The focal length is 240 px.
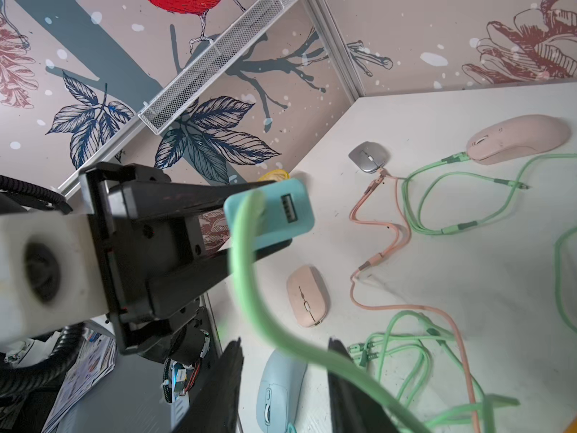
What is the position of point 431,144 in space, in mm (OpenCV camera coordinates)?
(278, -131, 478)

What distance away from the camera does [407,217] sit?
1.344 ft

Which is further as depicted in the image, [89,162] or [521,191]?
[89,162]

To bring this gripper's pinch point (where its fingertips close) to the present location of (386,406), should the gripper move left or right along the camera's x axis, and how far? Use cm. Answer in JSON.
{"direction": "right", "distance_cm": 2.6}

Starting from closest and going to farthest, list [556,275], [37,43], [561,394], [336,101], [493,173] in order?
[561,394], [556,275], [493,173], [37,43], [336,101]

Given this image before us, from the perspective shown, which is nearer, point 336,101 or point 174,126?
point 174,126

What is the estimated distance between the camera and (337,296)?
0.398 meters

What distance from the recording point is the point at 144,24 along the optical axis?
21.44 inches

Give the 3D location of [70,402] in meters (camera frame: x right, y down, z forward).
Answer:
(-0.614, 0.486, 0.673)

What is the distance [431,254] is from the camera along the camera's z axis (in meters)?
0.351

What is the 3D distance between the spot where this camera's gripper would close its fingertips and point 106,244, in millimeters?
109

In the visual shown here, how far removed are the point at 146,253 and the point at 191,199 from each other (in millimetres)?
38

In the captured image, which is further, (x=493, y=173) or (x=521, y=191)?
(x=493, y=173)

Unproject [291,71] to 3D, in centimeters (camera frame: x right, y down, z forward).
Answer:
(0.7, -40.2, 72.2)

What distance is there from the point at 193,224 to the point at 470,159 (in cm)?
44.4

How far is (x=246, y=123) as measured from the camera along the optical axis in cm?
71.3

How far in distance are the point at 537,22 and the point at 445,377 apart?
53.2cm

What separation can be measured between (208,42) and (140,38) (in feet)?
0.499

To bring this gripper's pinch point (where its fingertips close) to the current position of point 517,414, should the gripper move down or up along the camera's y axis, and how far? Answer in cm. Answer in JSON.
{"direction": "down", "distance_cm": 11.6}

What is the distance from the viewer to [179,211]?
132 millimetres

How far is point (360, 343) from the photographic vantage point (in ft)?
1.095

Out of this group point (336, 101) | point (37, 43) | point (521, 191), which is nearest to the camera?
point (521, 191)

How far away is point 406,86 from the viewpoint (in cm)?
66.9

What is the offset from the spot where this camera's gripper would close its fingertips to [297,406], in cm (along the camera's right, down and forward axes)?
(1.3, 19.2, 24.0)

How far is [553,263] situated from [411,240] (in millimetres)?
148

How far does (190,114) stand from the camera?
25.25 inches

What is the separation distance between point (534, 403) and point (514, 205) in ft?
0.700
